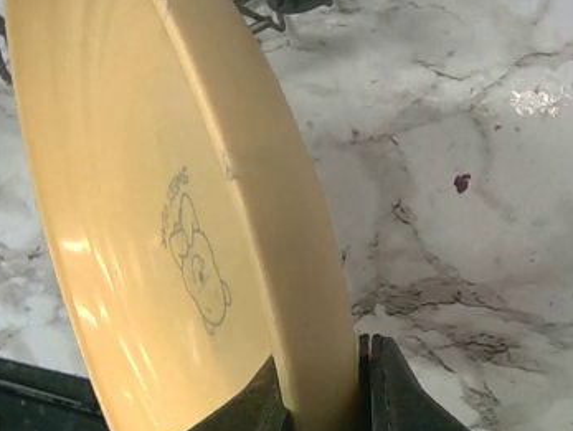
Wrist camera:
1. What is the distance between the camera and the spot at (387, 162)?
32.3 cm
2. What is the distance between the camera and the spot at (296, 345)?
9.9 cm
3. What is the distance between the camera and the spot at (131, 27)?
19.0 cm
4. What is the distance between the camera and the spot at (80, 96)?
23.2 cm
5. What is the distance between the camera and the spot at (162, 281)?
22.5 cm
6. What is the distance between the camera and the spot at (489, 225)?
29.7 cm
